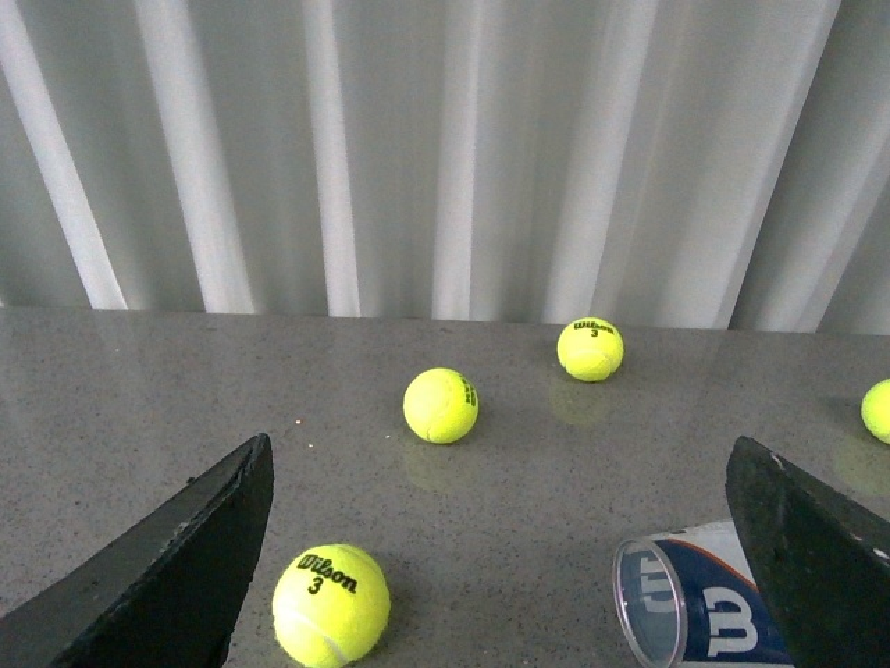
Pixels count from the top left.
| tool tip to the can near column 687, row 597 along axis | 9.8 cm |
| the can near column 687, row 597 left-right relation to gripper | right |
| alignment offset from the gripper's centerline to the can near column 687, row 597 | 11.4 cm right / 18.1 cm down |
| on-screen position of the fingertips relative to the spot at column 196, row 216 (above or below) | below |
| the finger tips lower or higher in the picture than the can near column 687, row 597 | higher |
